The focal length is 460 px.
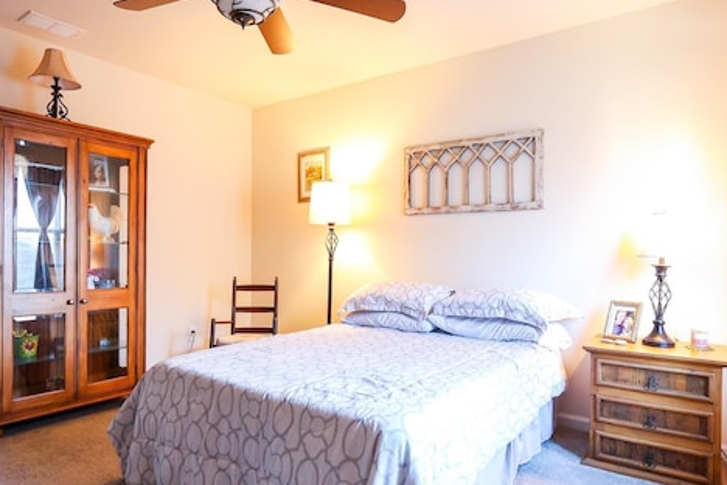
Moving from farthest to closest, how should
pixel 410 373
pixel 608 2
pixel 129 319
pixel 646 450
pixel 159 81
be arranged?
1. pixel 159 81
2. pixel 129 319
3. pixel 608 2
4. pixel 646 450
5. pixel 410 373

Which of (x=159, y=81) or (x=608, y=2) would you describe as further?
(x=159, y=81)

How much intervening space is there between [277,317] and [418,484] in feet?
9.59

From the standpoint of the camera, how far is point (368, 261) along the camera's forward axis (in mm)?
3897

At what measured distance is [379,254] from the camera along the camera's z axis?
383 cm

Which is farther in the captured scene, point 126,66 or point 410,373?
point 126,66

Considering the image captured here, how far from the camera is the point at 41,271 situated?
9.73 feet

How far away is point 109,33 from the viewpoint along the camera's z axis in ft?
10.4

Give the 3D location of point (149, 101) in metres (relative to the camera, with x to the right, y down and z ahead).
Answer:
(-1.77, -1.16, 3.91)

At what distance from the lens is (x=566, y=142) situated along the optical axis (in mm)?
3023

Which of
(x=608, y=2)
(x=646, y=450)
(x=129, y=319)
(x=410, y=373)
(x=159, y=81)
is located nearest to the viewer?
(x=410, y=373)

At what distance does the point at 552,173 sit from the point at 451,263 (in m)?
0.93

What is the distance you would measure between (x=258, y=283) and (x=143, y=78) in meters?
2.06

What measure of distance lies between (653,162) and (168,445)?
298 cm

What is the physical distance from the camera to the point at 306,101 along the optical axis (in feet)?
14.2

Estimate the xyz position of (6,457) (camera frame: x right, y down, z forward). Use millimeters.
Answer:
(-1925, 1165, 2460)

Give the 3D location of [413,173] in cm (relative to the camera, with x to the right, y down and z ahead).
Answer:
(39, -53, 365)

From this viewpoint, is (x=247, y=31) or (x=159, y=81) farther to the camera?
(x=159, y=81)

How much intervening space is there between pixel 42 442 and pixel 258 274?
7.54 feet

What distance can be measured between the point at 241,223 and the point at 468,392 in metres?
3.38

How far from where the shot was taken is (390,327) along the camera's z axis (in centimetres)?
305

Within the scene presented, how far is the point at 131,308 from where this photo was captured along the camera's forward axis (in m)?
3.36

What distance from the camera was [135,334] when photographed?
336cm
